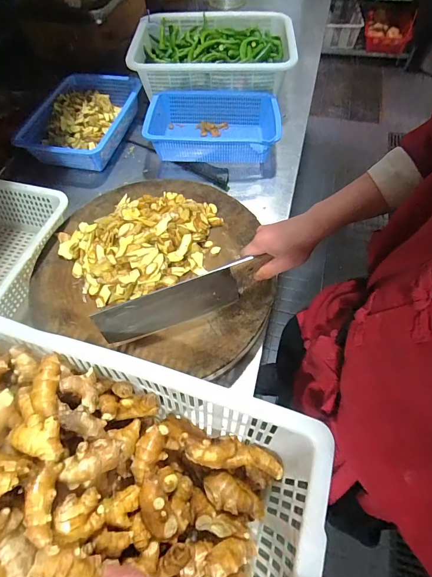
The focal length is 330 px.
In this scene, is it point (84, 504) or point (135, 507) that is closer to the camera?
point (84, 504)

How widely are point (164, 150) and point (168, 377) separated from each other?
563 mm

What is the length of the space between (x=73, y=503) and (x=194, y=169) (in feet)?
2.212

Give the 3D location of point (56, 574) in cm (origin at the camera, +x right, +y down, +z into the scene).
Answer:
(-14.8, 26.4, 32.9)

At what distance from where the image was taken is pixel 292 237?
1.464 feet

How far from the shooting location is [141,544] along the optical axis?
1.309 ft

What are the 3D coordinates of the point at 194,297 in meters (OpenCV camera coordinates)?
(-0.031, 0.011, 0.499)

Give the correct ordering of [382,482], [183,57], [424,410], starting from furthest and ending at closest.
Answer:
[183,57], [382,482], [424,410]

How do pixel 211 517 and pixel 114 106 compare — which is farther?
pixel 114 106

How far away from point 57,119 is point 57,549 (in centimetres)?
86.1

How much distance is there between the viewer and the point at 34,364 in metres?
0.443

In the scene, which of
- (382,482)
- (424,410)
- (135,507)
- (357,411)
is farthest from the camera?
(135,507)

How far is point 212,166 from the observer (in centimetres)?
78.4

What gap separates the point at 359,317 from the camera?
353 mm

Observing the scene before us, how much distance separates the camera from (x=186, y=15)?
0.914 meters

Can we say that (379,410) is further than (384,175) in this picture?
No

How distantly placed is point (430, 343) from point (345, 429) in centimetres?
14.2

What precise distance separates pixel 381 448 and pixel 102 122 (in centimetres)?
92.1

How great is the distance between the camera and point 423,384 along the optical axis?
0.788 ft

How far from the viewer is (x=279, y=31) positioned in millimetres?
841

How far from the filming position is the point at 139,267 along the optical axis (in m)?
0.546

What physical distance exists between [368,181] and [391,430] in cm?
29.5

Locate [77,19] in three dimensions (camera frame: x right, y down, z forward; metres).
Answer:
(-0.390, -0.759, 0.895)
